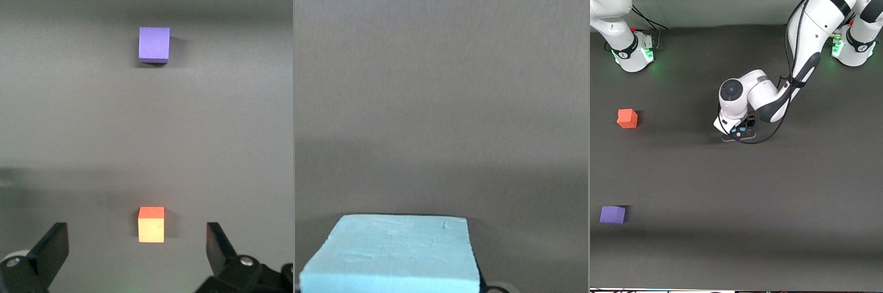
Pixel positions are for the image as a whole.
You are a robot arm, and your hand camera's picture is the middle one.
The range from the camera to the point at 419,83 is 14.9 cm.
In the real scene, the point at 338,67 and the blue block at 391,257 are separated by 8.7 cm, point to point.
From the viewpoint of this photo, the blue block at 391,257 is 11.7 cm away.
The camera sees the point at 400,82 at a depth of 14.8 cm.
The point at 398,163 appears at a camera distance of 15.6 cm.
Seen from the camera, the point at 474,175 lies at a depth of 15.8 cm.
